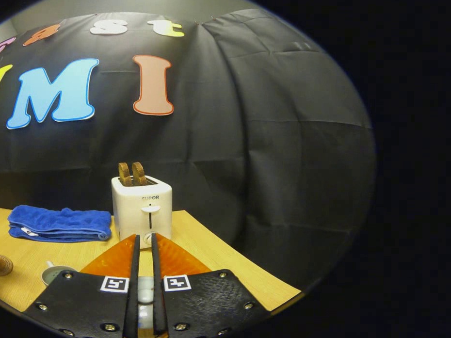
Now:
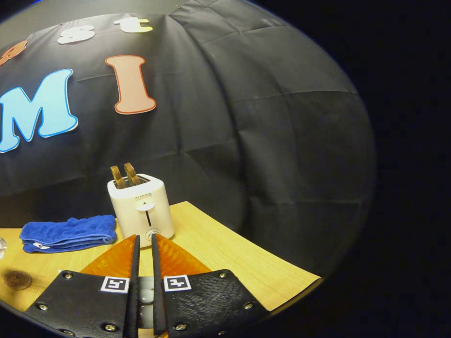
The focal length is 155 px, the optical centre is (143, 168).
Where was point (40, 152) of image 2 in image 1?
[48, 136]
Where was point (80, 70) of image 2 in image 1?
[106, 62]
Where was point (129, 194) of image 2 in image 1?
[135, 193]
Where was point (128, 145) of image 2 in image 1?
[138, 145]
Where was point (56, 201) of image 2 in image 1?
[54, 189]
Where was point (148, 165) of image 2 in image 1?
[154, 169]
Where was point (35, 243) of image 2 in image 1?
[23, 228]
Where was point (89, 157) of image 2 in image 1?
[97, 150]
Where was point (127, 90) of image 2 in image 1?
[149, 90]
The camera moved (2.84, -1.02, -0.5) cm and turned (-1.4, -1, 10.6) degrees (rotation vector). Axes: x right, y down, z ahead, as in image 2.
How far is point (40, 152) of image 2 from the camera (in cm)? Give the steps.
Match in image 1: (48, 136)
Lens distortion: too large to triangulate
Depth ≈ 44.2 cm
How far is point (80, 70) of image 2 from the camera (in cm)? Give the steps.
Match in image 1: (106, 62)
Lens distortion: too large to triangulate
Depth ≈ 45.8 cm
